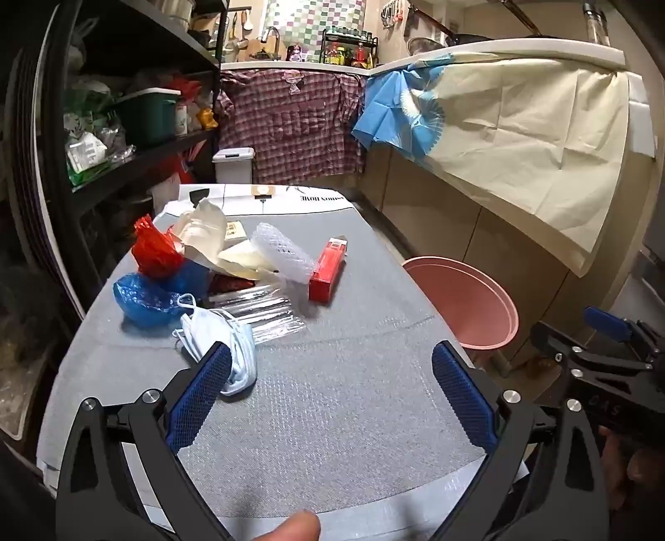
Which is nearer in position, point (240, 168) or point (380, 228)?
point (240, 168)

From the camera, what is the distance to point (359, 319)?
0.968ft

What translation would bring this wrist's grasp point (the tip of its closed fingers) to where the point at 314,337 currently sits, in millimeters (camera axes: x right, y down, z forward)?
(-19, 36, 138)

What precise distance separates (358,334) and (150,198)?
695mm

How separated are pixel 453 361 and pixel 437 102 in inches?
30.29

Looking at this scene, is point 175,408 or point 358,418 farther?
point 358,418

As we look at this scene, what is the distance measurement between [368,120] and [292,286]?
0.956 meters

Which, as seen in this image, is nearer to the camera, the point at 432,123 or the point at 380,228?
the point at 432,123

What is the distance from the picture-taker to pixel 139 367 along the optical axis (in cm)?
19.4

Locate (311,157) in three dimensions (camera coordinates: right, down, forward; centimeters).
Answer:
(-12.0, -63.6, 132.8)

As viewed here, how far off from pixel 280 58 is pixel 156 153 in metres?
1.448

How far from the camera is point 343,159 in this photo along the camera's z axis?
1.336 metres

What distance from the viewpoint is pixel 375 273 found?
0.368 metres

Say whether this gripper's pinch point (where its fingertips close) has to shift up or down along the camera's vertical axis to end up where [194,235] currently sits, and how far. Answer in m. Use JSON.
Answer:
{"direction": "up", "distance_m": 0.079}

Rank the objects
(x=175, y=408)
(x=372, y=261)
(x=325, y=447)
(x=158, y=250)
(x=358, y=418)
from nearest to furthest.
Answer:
(x=175, y=408) < (x=325, y=447) < (x=358, y=418) < (x=158, y=250) < (x=372, y=261)

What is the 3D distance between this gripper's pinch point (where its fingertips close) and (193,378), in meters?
0.074

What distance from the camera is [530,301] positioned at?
436 millimetres

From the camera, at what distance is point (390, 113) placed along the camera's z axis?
35.67 inches

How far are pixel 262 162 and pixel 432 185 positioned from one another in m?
0.925

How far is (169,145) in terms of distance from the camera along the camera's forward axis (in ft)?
1.791

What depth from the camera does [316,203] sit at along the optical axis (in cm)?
59.1

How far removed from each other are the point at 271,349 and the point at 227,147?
1302mm

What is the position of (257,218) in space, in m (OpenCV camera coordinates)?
(-0.157, -0.109, 0.509)

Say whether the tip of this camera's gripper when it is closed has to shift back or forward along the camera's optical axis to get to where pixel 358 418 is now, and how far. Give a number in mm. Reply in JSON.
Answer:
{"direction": "forward", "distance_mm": 64}

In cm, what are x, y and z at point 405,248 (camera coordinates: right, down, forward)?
(32.0, -10.2, 110.5)

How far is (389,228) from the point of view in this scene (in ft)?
4.113

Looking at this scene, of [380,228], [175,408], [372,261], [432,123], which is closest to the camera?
[175,408]
